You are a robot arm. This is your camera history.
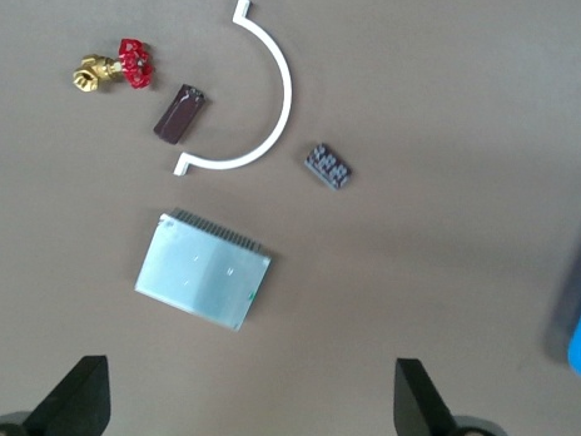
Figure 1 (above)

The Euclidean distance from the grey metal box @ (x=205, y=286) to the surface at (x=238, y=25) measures 11.3 in.
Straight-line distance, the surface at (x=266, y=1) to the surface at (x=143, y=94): 6.5 in.
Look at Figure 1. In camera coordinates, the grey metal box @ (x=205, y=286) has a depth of 21.8 in.
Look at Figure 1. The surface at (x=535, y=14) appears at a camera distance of 19.4 in.
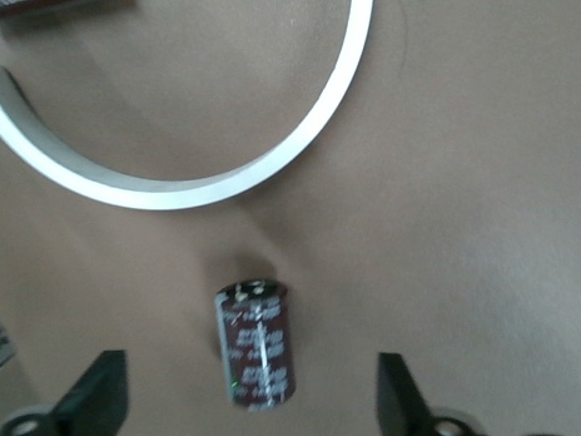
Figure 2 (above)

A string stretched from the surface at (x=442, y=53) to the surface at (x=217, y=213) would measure 4.4 in.
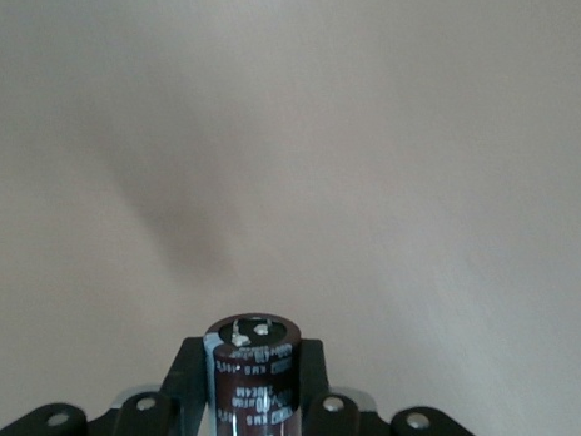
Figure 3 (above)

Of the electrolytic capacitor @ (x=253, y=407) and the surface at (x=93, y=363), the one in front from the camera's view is the electrolytic capacitor @ (x=253, y=407).
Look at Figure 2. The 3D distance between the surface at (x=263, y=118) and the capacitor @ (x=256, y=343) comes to 3.6 in.
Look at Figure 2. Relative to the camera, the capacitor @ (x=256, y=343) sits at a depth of 7.7 in.
